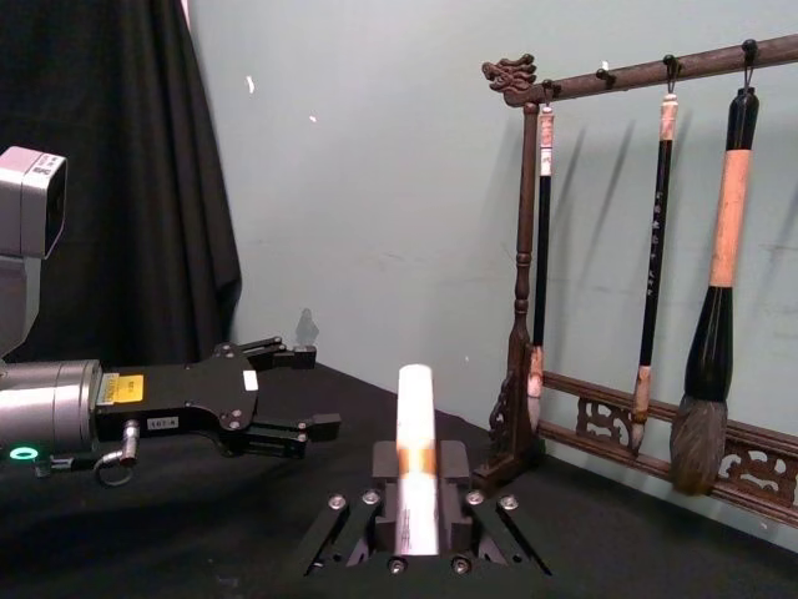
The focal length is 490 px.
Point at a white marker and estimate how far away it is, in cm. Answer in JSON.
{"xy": [417, 511], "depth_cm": 14.4}
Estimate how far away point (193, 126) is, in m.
0.887
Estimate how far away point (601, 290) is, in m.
0.432
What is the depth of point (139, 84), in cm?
83.7
